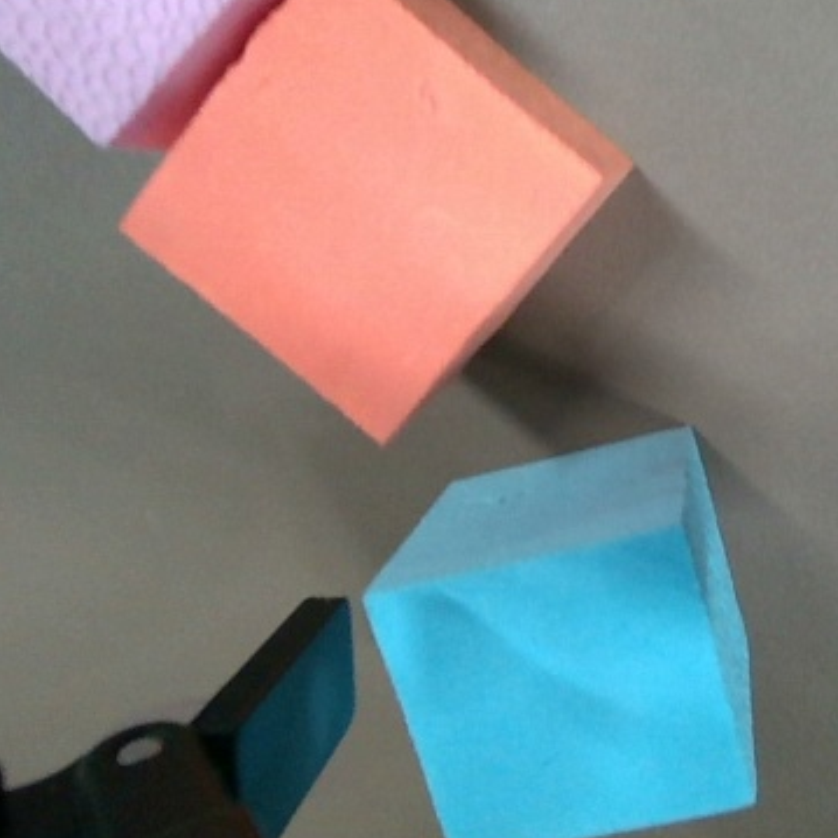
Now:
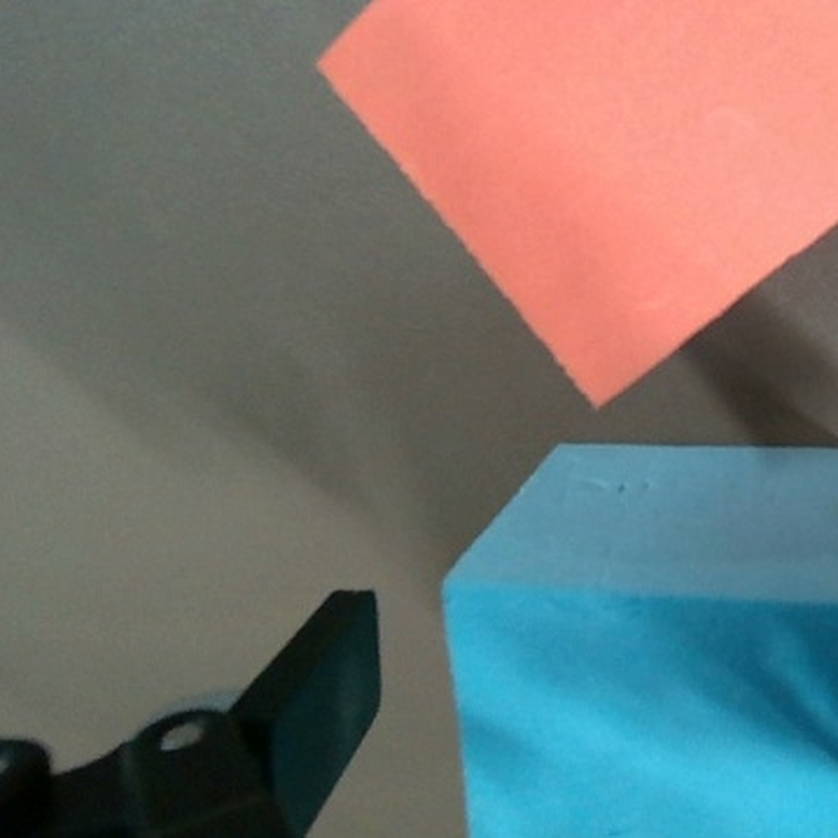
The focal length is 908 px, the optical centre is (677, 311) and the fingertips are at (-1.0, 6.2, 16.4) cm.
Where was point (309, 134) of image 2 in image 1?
[140, 274]
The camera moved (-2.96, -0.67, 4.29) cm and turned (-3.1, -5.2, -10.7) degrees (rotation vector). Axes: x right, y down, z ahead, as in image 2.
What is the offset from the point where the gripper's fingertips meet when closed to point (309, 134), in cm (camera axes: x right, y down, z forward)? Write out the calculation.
Match in image 1: (140, 274)
Lens distortion: too large to triangulate
Depth by eye ≈ 18.3 cm
Right of the camera = (x − centre x) × depth ÷ focal length = (309 − 677) × 18.3 ÷ 908 = -7.4 cm
Down from the camera = (y − centre y) × depth ÷ focal length = (134 − 311) × 18.3 ÷ 908 = -3.6 cm
From the fingertips = (right, down, depth) − fingertips = (-7.4, -3.6, 18.3) − (-1.0, 6.2, 16.4) = (-6.4, -9.8, 1.9) cm
Between the fingers? no
